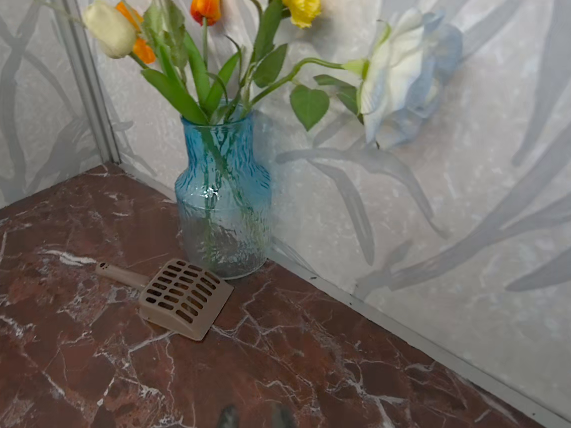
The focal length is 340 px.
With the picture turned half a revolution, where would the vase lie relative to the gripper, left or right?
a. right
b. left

a

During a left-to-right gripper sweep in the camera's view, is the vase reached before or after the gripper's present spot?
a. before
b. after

a

